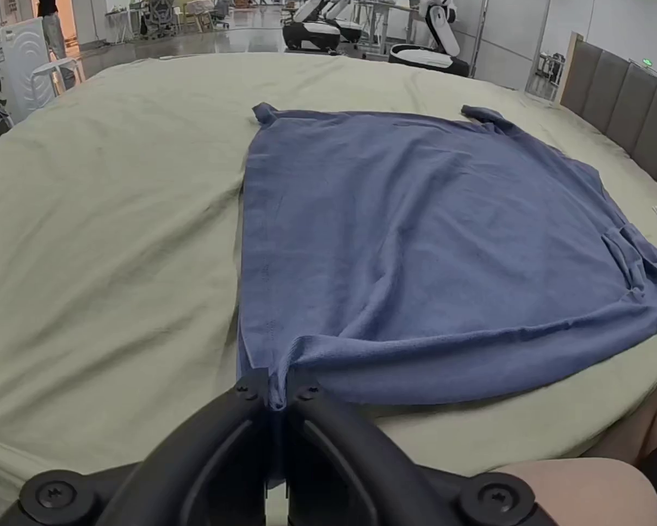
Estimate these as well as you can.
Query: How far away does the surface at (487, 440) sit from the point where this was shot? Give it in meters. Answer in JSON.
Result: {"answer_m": 0.157}
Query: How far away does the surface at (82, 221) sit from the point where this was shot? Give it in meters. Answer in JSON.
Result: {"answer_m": 0.231}
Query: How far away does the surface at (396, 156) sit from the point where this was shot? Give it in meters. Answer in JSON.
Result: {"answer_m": 0.362}
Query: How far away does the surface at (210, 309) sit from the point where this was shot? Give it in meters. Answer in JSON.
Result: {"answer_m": 0.195}
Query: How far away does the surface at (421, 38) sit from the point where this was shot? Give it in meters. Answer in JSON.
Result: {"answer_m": 3.853}
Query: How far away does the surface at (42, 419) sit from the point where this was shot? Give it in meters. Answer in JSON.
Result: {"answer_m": 0.116}
